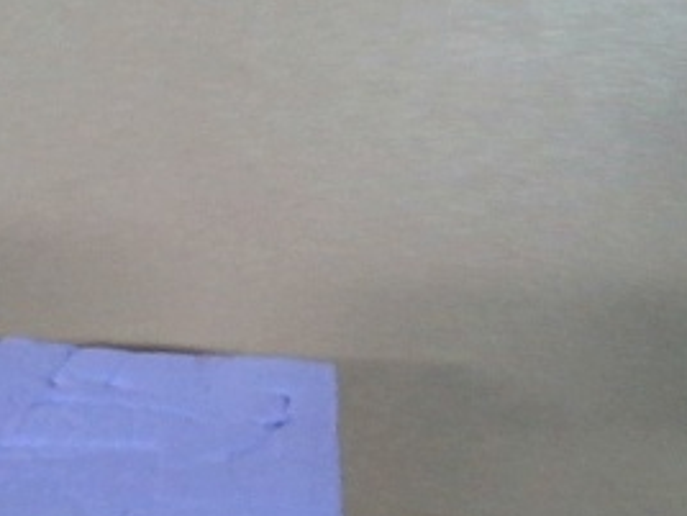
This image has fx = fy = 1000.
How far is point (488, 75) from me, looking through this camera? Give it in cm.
20
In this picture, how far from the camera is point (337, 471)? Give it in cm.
13
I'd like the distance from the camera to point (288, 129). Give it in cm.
19
